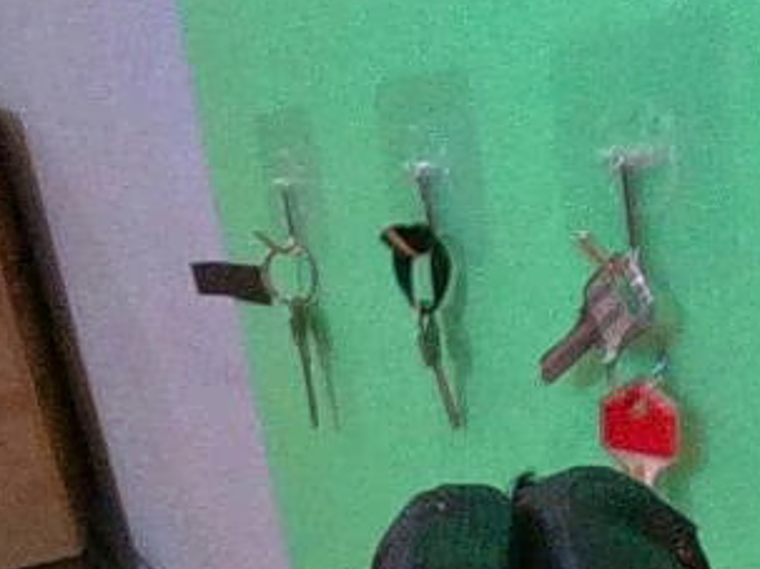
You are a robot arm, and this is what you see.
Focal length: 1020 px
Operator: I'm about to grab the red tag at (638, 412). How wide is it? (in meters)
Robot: 0.021 meters
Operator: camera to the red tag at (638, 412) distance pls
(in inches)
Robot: 8.8 inches
